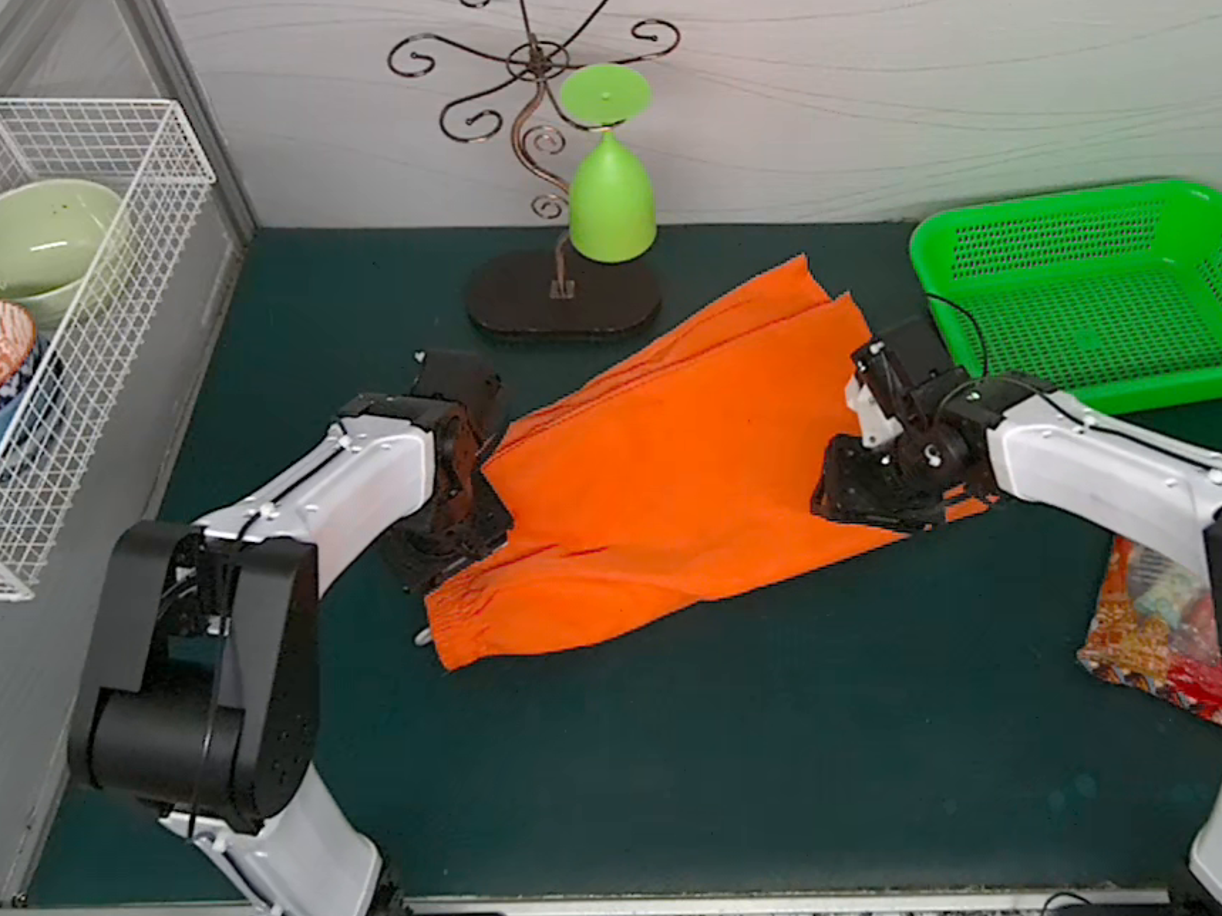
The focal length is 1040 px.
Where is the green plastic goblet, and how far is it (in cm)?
(613, 216), 94.0 cm
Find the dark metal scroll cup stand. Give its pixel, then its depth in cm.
(564, 293), 115.0 cm
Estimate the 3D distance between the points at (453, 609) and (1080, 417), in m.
0.545
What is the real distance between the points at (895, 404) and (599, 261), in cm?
33.0
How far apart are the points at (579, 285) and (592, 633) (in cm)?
40.5
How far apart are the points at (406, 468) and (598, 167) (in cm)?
35.5
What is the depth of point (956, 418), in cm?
69.3
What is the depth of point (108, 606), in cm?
48.1
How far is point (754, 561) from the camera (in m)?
0.933
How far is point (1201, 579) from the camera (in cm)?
51.8
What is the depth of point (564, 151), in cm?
99.9
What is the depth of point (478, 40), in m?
0.938
